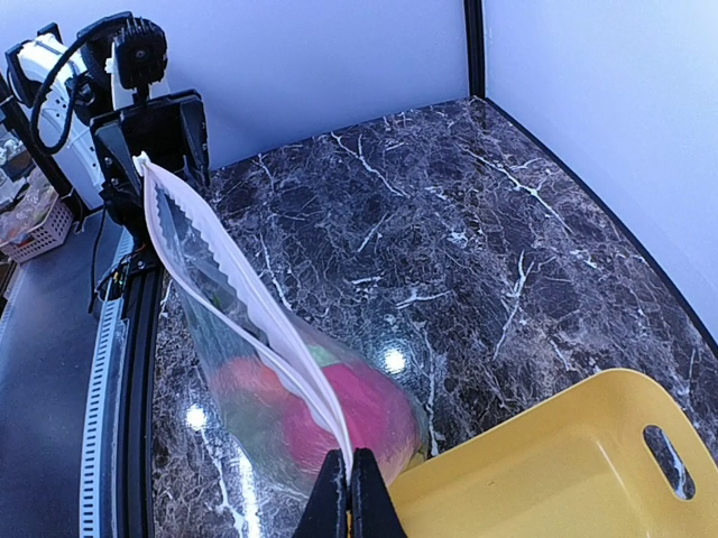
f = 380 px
By my estimate, point (164, 159) is 0.30 m from the camera.
From the lens, point (136, 460) is about 0.39 m away.
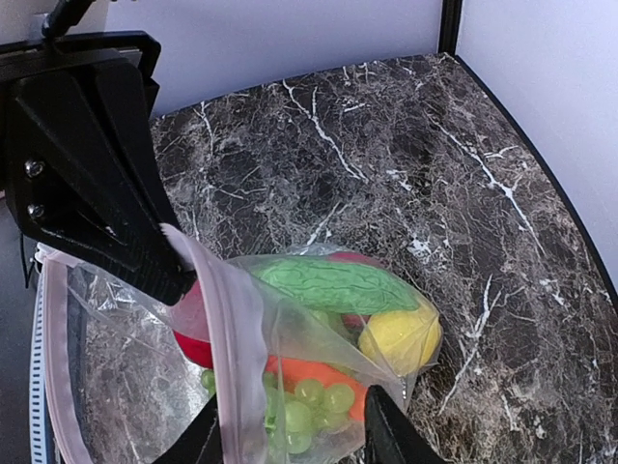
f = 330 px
By my estimate, point (543, 294) is 0.32 m from the camera.
From the lens, point (146, 311) is about 0.39 m away.
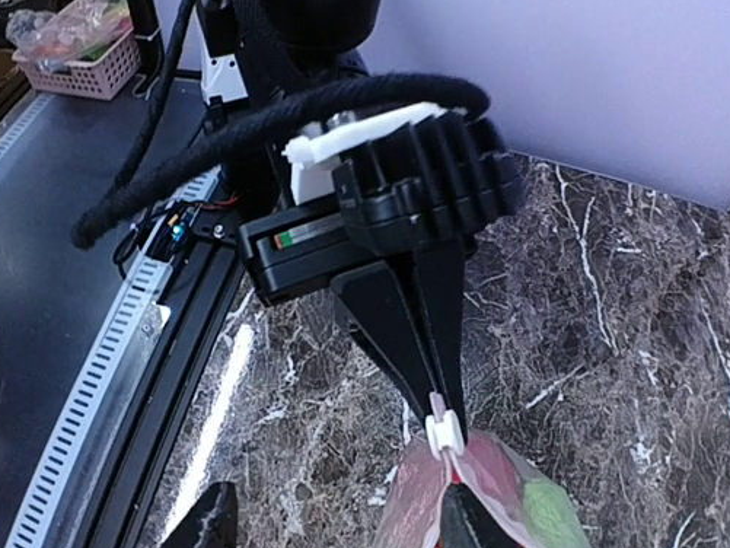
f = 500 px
By my estimate, point (341, 101) is 0.09 m from the camera.
From the lens, point (465, 532) is about 0.08 m away.
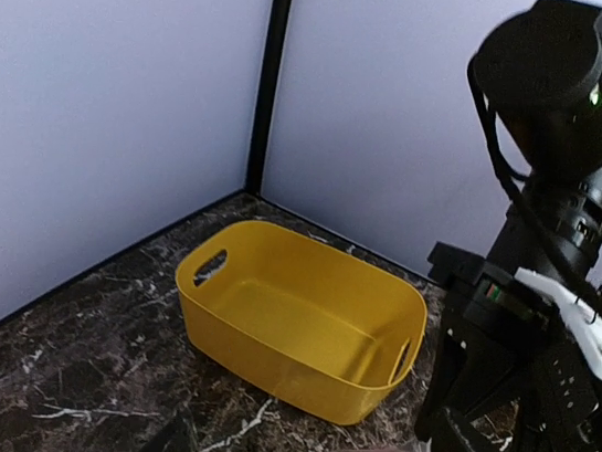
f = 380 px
By my estimate, point (264, 450) is 0.39 m from the camera.
From the lens, point (509, 44) is about 0.13 m away.
